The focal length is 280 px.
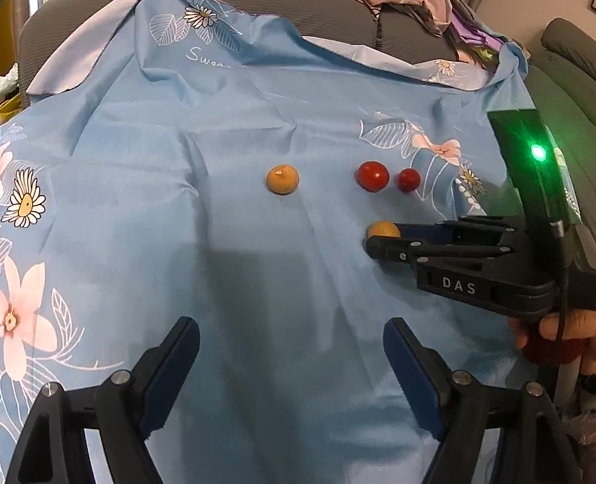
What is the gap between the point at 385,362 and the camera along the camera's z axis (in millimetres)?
166

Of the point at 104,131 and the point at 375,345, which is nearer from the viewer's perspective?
the point at 375,345

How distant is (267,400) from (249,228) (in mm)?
123

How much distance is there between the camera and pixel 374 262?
0.706ft

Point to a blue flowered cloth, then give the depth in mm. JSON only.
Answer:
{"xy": [226, 269], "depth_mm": 181}

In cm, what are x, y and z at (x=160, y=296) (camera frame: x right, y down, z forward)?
(-8.2, 3.2, 14.8)

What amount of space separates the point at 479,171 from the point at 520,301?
1.215ft

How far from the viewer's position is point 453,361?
0.561 feet

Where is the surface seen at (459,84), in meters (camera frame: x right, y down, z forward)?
(0.402, -0.395, 0.521)

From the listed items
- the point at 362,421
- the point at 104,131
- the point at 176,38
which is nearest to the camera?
the point at 362,421

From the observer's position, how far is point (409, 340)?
0.090 m

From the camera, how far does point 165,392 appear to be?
0.234ft

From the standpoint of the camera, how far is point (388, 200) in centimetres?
26.7

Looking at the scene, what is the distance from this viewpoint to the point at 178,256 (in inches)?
5.99

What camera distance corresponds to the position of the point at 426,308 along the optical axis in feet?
0.652

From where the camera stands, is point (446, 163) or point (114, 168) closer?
point (114, 168)

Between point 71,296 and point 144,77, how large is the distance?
328 mm

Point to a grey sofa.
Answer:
(587,88)

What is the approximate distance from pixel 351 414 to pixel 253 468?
0.066 meters
